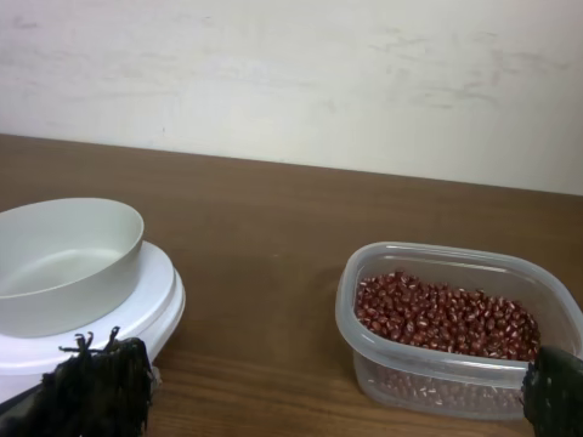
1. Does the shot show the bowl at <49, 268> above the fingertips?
Yes.
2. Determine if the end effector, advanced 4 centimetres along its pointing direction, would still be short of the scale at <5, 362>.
Yes.
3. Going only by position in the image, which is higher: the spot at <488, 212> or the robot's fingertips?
The spot at <488, 212>.
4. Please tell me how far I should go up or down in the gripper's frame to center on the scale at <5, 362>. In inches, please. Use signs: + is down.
4.3
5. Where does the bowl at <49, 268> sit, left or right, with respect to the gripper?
left
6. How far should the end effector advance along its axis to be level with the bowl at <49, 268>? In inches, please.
7.5
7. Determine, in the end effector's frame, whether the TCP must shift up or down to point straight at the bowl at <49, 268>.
down
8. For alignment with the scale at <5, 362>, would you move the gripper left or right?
left
